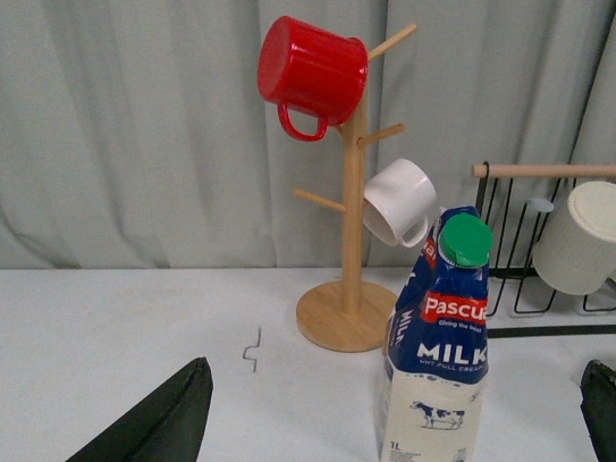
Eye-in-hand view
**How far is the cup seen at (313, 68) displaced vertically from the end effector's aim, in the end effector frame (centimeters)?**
2.9 up

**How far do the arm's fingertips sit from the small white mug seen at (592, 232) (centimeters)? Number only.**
37.5

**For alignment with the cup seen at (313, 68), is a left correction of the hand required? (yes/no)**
yes

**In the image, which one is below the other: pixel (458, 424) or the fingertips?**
pixel (458, 424)

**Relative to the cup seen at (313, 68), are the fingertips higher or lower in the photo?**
lower

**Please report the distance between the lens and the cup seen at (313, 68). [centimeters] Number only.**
34.3

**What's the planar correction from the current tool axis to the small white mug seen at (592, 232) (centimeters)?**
21.3 right, 10.6 down

